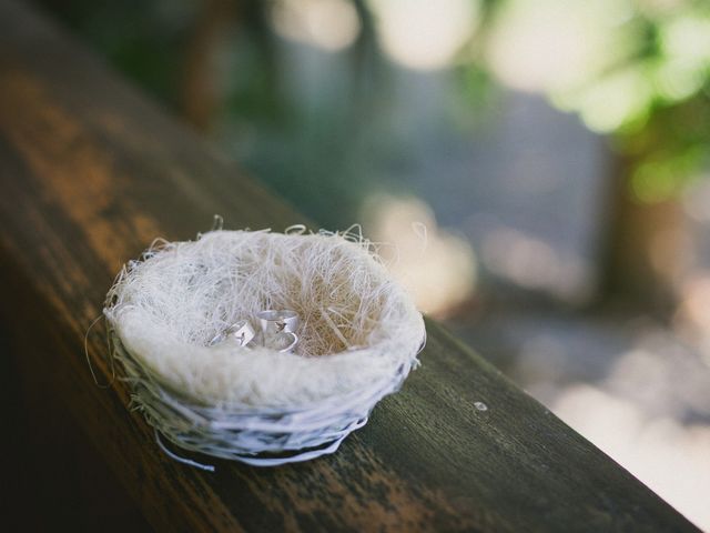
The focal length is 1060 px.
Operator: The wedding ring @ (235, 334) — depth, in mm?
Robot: 400 mm
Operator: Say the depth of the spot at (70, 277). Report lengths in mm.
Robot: 479 mm
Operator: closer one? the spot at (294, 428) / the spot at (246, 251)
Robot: The spot at (294, 428)
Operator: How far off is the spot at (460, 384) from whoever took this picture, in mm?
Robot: 417 mm
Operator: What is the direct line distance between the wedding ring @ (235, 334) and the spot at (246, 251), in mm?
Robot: 37 mm
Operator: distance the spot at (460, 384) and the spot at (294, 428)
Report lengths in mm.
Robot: 93 mm
